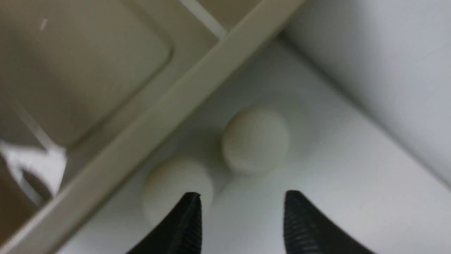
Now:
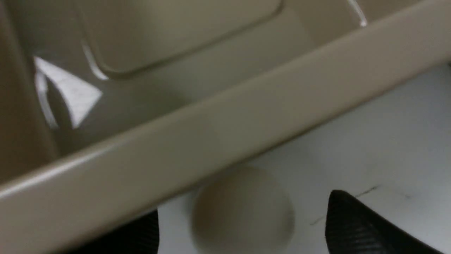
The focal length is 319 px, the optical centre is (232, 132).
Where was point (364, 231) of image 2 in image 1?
on the gripper
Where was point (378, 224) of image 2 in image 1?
on the gripper
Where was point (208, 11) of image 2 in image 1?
[106, 77]
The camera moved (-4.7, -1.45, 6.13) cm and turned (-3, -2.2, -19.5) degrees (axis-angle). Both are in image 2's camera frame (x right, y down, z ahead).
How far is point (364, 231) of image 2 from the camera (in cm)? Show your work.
Match in image 1: it moves with the camera, so can't triangulate
Depth ≈ 8.9 cm
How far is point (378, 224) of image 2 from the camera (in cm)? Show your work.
Match in image 1: it moves with the camera, so can't triangulate
Depth ≈ 9.0 cm
